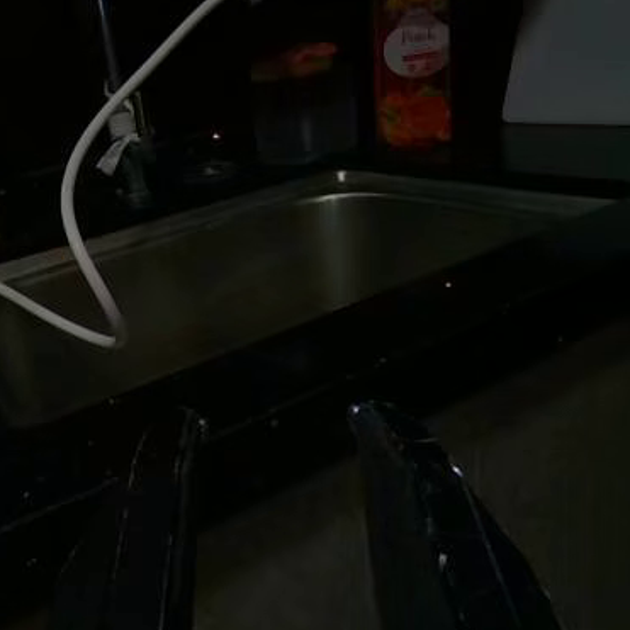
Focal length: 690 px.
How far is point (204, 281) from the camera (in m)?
0.787
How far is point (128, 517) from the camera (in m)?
0.079
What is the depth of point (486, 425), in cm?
43.4
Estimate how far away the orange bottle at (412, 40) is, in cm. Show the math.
True span ≈ 8.4 cm
Opposite edges: (376, 42), (449, 40)
Span in pixels = √((449 - 376)² + (42 - 40)²) = 73 px
Distance = focal length · true span / span in pixels = 690 · 8.4 / 73 = 79.4 cm
